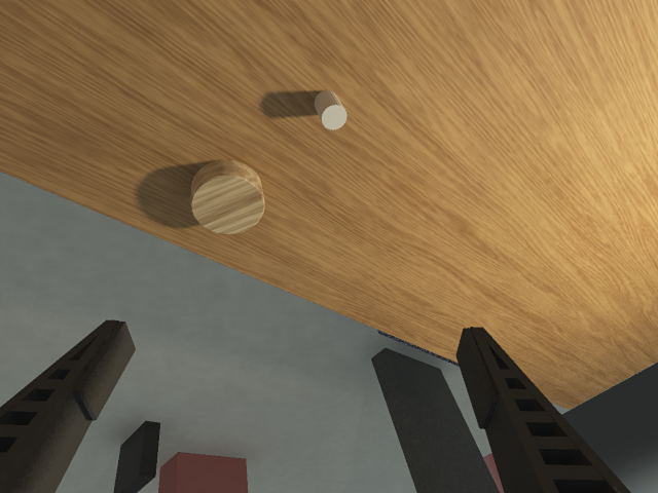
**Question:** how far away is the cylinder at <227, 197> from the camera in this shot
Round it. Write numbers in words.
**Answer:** thirteen inches

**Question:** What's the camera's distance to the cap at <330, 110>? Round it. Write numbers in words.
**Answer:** twelve inches

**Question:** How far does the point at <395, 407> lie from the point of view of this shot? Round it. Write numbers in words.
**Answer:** eighty-six inches

